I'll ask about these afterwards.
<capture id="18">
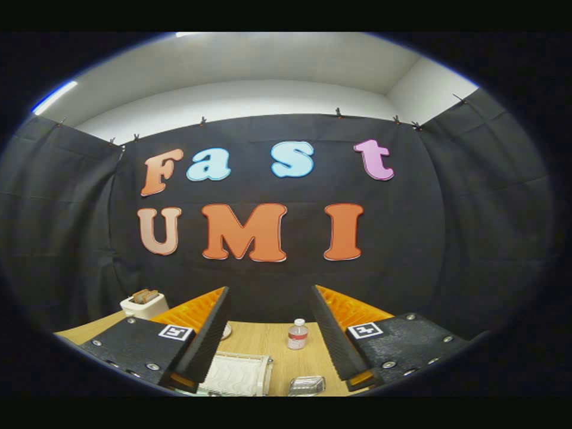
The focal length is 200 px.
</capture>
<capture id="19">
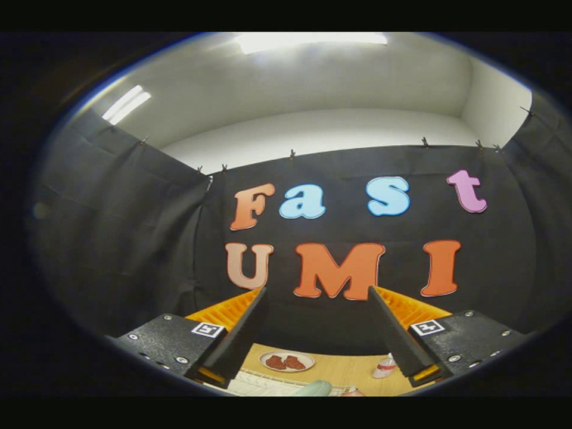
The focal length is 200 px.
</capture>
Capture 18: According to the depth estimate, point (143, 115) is 1.107 metres from the camera.
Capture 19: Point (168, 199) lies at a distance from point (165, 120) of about 1.459 metres.
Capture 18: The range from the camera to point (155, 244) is 0.777 metres.
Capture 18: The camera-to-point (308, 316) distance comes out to 0.694 metres.
